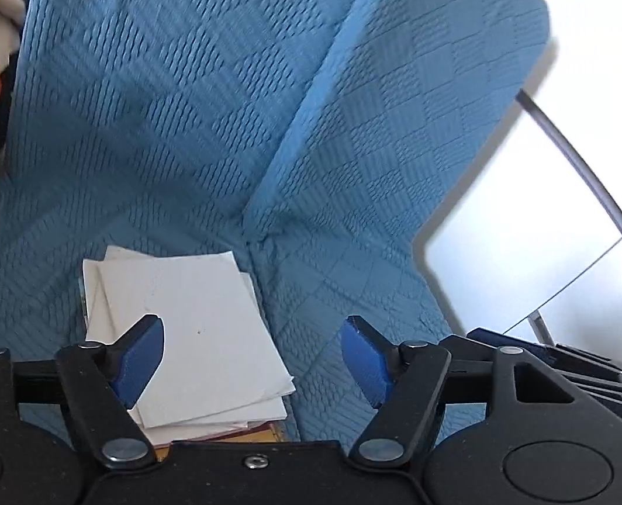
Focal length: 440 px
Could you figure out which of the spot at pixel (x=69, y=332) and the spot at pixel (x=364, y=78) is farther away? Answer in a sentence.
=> The spot at pixel (x=364, y=78), it's more distant.
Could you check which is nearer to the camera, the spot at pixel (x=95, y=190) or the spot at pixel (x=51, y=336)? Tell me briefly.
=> Closer: the spot at pixel (x=51, y=336)
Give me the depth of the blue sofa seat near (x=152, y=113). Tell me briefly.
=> Estimated at 53.6 cm.
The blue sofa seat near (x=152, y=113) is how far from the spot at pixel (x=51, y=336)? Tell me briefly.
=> approx 31.6 cm
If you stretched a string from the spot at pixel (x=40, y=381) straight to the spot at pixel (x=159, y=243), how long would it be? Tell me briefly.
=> ~50.6 cm
